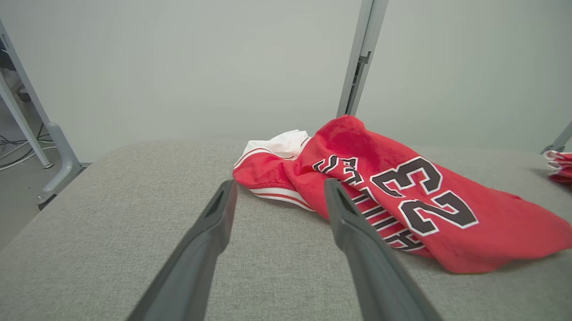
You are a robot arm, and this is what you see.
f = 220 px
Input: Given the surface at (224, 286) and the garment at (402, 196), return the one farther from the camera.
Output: The garment at (402, 196).
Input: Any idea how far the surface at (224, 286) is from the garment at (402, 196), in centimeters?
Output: 19.6 cm.
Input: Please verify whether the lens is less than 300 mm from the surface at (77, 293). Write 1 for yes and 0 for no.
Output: 1
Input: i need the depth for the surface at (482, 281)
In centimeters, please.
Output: 21.1 cm.
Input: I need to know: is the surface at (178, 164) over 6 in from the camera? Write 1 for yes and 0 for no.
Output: 1
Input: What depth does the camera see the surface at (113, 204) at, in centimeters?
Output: 27.4 cm.
